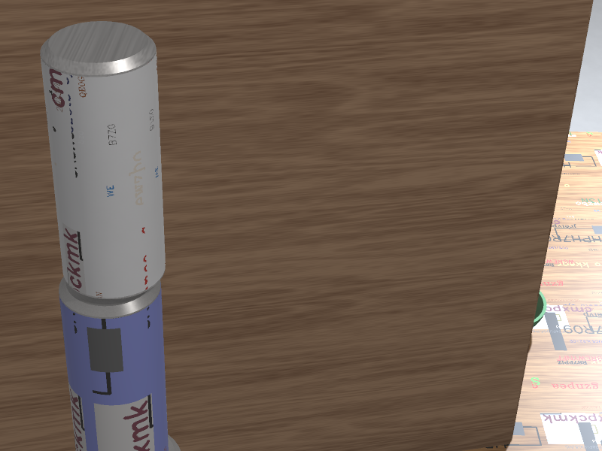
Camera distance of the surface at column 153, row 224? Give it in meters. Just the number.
0.576

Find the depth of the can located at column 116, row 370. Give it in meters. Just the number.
0.606

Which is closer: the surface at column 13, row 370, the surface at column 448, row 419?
surface at column 13, row 370

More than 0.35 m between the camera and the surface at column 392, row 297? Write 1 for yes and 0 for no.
1

